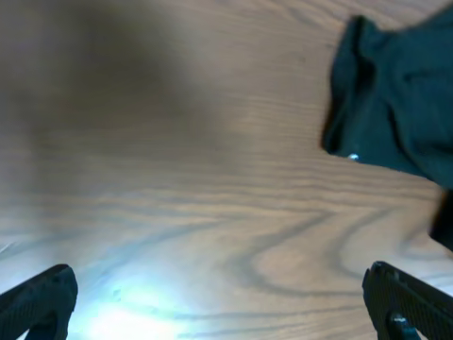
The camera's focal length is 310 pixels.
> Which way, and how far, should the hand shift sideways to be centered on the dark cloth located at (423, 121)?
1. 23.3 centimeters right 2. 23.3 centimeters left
1
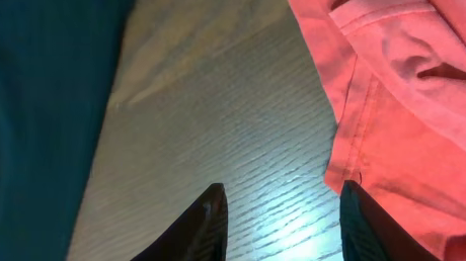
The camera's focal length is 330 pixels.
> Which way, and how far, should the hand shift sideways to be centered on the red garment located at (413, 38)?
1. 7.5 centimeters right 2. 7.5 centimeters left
1
